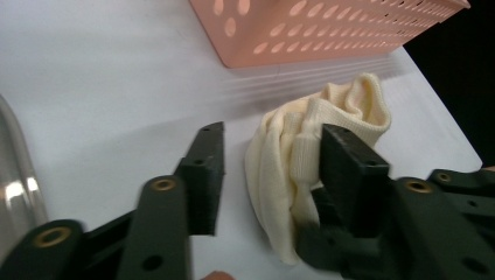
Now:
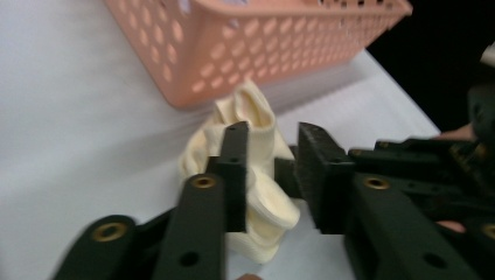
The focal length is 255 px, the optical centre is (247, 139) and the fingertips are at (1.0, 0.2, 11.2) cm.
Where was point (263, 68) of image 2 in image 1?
[321, 41]
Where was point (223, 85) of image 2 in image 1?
[280, 53]
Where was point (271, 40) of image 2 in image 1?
[345, 9]
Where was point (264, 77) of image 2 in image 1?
[317, 52]
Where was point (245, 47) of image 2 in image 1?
[321, 12]
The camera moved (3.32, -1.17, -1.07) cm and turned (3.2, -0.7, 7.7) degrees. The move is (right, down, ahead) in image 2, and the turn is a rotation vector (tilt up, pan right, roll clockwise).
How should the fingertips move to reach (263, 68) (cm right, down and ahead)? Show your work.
Match in image 1: (321, 41)
Lens distortion: small
Corrected for the turn = (321, 41) rotated by (-3.2, 0.7, -7.7) degrees = (310, 48)
Disparity in x = 310 - 263 = 47 px
Pixels from centre = 310 - 247 = 63 px
Depth = (focal length · move right - pixels from centre · move ahead) / disparity = (255 · 3.32 - 63 · (-1.07)) / 47 = (846.6 - (-67.41)) / 47 = 914.01 / 47 = 19.4 cm
Right of the camera = (x - centre x) · depth / focal length = (263 - 247) · 19.4 / 255 = 1.2 cm
Down from the camera = (y - centre y) · depth / focal length = (68 - 139) · 19.4 / 255 = -5.4 cm
From the fingertips = (right, down, depth) - fingertips = (1.2, -5.4, 19.4) - (1.0, 0.2, 11.2) = (0.2, -5.6, 8.2) cm
Would the fingertips close on that exact spot? no
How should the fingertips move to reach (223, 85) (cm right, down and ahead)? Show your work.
Match in image 1: (280, 53)
Lens distortion: small
Corrected for the turn = (280, 53) rotated by (-3.2, 0.7, -7.7) degrees = (272, 65)
Disparity in x = 272 - 223 = 49 px
Pixels from centre = 272 - 247 = 25 px
Depth = (focal length · move right - pixels from centre · move ahead) / disparity = (255 · 3.32 - 25 · (-1.07)) / 49 = (846.6 - (-26.75)) / 49 = 873.35 / 49 = 17.8 cm
Right of the camera = (x - centre x) · depth / focal length = (223 - 247) · 17.8 / 255 = -1.7 cm
Down from the camera = (y - centre y) · depth / focal length = (85 - 139) · 17.8 / 255 = -3.8 cm
From the fingertips = (right, down, depth) - fingertips = (-1.7, -3.8, 17.8) - (1.0, 0.2, 11.2) = (-2.7, -4.0, 6.6) cm
Would the fingertips close on that exact spot? no
